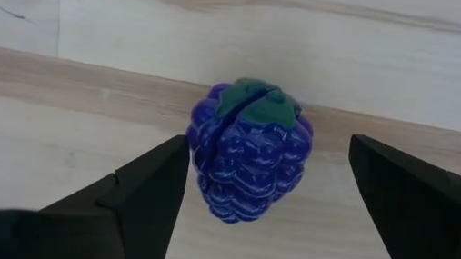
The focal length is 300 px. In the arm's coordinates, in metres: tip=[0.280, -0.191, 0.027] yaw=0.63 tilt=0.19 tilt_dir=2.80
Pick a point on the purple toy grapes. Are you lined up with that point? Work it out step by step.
Purple toy grapes: pixel (250, 149)
Going straight down, the gripper lands at: (272, 150)
Gap right in the image ≈ -0.007 m
Gap up in the image ≈ 0.002 m
Image right, in the arm's axes = (cos(yaw), sin(yaw)) = (cos(0.63), sin(0.63)) = (0.808, 0.589)
Image up, in the arm's axes = (-sin(yaw), cos(yaw)) = (-0.589, 0.808)
Move = gap right × image right + gap up × image up = -0.007 × (0.808, 0.589) + 0.002 × (-0.589, 0.808) = (-0.007, -0.003) m
Goal = tip + move = (0.280, -0.191) + (-0.007, -0.003) = (0.273, -0.194) m
Distance to move = √((-0.007)² + (-0.003)²) = 0.008 m
Lined up (within 0.02 m)? 0.008 < 0.02, so yes
